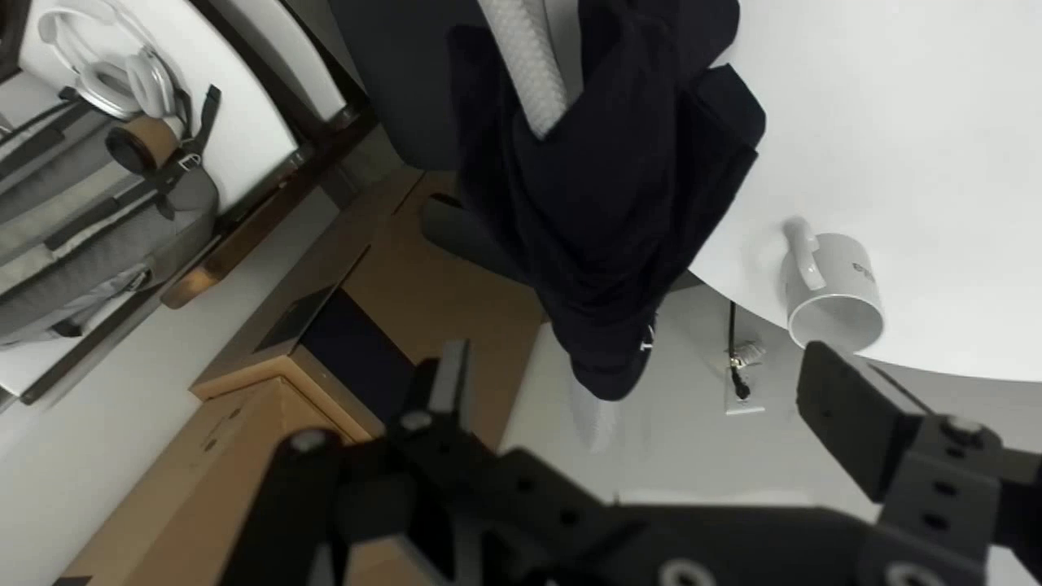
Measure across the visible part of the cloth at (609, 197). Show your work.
Actual size ≈ 14.3 cm
Endpoints: (487, 224), (750, 168)
Apparent size = √((750 - 487)² + (224 - 168)²) = 269 px
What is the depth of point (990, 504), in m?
0.090
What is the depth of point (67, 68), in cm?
91.9
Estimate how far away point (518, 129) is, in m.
0.281
